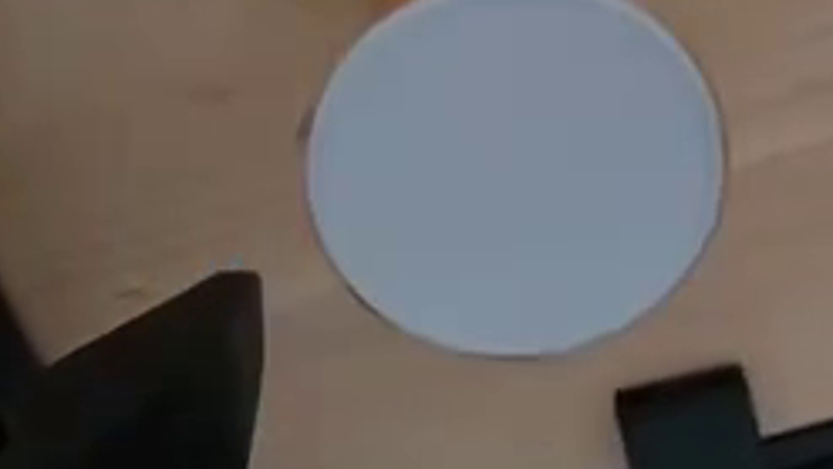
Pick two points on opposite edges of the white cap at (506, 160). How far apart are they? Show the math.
True size: about 4.2 cm
Endpoints: (308, 160), (723, 160)
Apparent size = 723 - 308 = 415 px
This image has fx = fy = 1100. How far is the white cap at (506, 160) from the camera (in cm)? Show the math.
Distance = focal length * true size / apparent size = 1100 * 4.2 / 415 = 11.1 cm
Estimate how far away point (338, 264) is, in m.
0.118
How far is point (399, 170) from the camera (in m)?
0.113
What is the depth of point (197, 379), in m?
0.087
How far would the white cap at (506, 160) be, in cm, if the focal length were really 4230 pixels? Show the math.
Distance = focal length * true size / apparent size = 4230 * 4.2 / 415 = 42.8 cm
